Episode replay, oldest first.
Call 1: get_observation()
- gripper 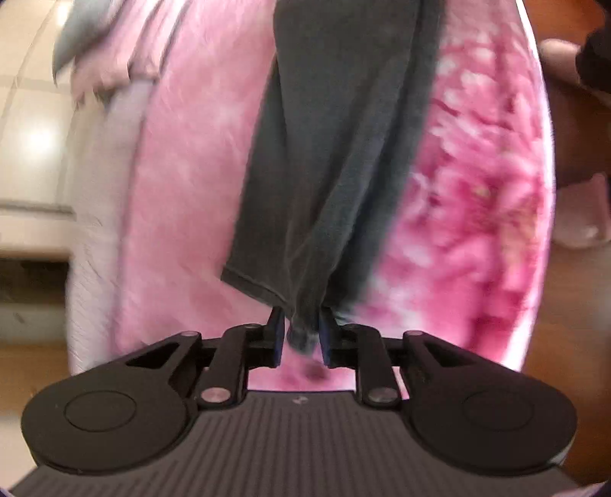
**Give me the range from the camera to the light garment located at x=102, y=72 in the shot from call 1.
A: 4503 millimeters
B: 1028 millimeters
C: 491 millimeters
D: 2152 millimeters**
C

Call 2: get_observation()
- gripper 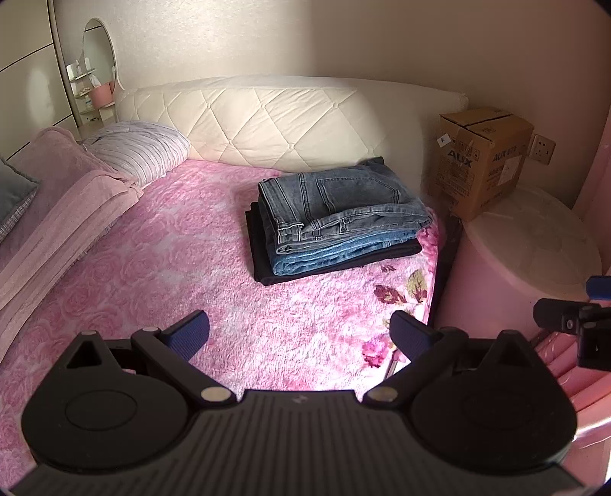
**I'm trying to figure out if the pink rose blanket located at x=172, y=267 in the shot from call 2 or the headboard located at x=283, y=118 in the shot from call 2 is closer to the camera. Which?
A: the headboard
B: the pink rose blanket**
B

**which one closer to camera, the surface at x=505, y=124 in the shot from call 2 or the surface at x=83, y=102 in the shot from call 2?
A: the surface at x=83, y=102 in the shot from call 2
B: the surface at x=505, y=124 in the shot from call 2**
B

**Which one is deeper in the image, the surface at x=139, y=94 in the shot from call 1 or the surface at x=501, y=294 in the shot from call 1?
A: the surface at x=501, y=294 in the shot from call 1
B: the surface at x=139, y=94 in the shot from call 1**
B

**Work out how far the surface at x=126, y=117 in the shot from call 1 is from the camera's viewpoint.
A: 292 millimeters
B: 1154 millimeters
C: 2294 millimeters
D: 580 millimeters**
D

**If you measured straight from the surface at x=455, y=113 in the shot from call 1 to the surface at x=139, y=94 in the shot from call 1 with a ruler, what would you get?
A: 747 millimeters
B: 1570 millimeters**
A

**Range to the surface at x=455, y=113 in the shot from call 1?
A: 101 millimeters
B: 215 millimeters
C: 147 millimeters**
C

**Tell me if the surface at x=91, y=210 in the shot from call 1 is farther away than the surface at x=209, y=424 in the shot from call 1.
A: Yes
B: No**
A

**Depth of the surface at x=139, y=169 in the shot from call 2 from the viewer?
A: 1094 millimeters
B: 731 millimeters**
B

